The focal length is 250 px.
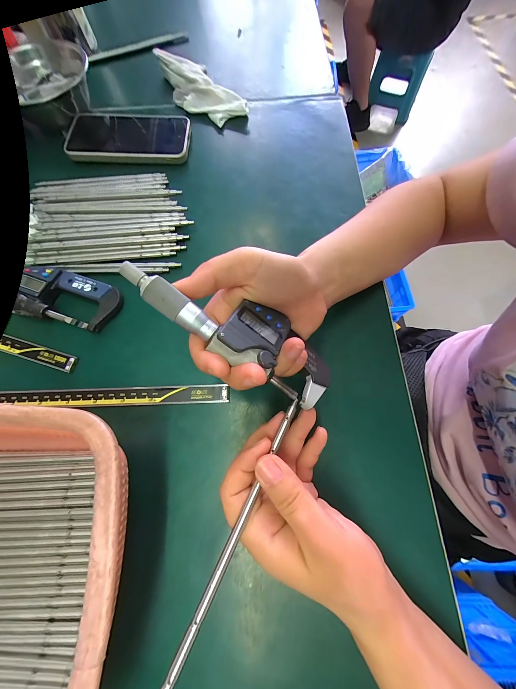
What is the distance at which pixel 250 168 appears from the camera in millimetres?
314

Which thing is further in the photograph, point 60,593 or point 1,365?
point 1,365

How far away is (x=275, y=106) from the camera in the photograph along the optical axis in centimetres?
34.5

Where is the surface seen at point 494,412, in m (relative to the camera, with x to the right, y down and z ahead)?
(0.207, 0.059, 0.216)

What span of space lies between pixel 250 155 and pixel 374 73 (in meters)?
1.80

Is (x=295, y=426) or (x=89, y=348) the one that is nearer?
(x=295, y=426)

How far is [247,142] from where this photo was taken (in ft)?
1.07

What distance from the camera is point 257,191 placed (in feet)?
1.00

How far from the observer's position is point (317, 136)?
12.80 inches

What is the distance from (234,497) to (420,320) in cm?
127.5

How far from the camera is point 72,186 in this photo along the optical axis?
0.29m

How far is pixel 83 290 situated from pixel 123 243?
0.220ft

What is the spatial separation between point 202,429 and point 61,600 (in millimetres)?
146

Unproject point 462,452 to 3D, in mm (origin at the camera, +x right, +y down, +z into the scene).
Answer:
(213, 112, 258)

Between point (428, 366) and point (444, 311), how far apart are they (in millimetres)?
987

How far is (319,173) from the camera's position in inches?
12.33

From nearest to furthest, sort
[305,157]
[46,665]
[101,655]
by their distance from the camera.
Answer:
[101,655]
[46,665]
[305,157]

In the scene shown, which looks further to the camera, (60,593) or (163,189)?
(163,189)

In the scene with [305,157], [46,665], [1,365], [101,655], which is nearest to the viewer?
[101,655]

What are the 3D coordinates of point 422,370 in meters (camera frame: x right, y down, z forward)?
(0.224, 0.035, 0.335)

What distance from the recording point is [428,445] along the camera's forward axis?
30.3cm

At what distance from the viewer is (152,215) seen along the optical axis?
0.927 ft

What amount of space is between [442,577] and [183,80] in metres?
0.61
